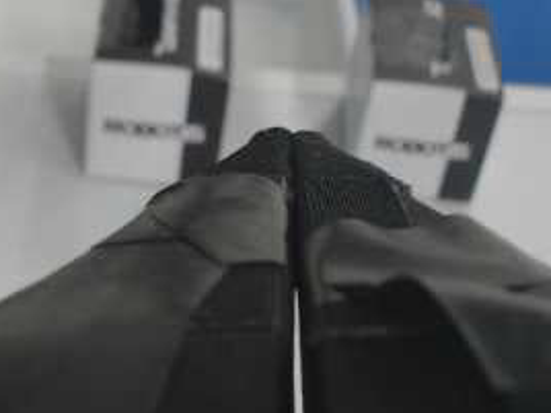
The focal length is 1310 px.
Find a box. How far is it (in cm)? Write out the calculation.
Position in the image: (424, 97)
Edges: (371, 95), (501, 99)
Apparent span = √((501 − 371)² + (99 − 95)²) = 130 px
Actual span ≈ 4.6 cm
Distance from the camera = focal length × actual span ÷ apparent span = 1310 × 4.6 ÷ 130 = 46.4 cm
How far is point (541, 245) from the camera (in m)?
0.48
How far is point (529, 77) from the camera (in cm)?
67.5
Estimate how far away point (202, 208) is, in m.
0.12
